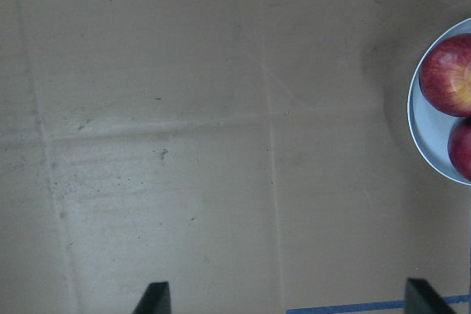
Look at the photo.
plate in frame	Yep
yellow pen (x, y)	Yellow pen not found
